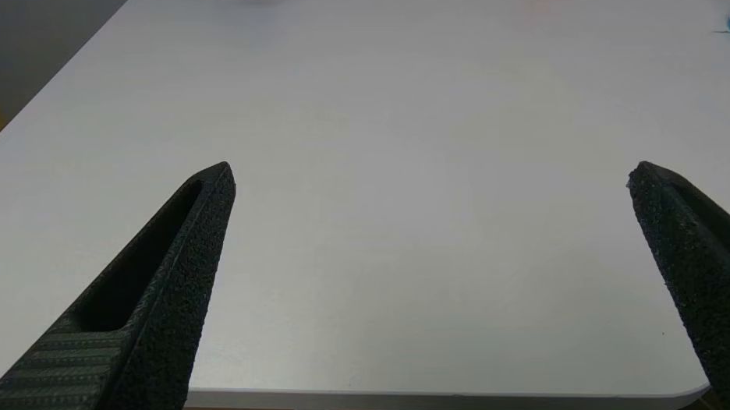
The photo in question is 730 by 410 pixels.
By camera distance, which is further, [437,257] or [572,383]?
[437,257]

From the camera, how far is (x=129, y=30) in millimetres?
473

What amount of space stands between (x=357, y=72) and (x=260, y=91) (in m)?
0.077

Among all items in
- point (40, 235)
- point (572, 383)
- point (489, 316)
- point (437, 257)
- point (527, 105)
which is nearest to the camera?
point (572, 383)

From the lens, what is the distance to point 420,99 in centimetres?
36.9

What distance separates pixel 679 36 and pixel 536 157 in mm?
232

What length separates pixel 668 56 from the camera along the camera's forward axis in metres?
0.399

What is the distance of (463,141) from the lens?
0.330 meters

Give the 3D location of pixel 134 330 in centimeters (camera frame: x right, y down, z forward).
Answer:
(-3.4, 1.9, 7.7)

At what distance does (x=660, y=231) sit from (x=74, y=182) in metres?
0.326

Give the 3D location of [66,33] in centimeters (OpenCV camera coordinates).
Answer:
(-47.0, -27.1, 81.0)

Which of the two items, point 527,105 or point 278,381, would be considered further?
point 527,105

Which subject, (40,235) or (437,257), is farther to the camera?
(40,235)

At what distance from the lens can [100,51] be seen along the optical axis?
1.462ft

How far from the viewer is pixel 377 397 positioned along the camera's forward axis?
0.710 feet

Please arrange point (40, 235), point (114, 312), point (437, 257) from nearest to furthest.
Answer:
point (114, 312) < point (437, 257) < point (40, 235)

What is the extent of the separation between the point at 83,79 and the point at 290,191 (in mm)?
228

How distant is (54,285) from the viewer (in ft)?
0.867

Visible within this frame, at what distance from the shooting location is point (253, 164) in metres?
0.325

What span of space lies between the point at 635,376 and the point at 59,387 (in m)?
0.218

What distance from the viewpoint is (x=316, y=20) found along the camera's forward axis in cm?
47.0

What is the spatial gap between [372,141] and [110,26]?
1.021ft

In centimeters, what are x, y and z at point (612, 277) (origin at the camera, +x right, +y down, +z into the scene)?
(12.6, 3.6, 24.8)
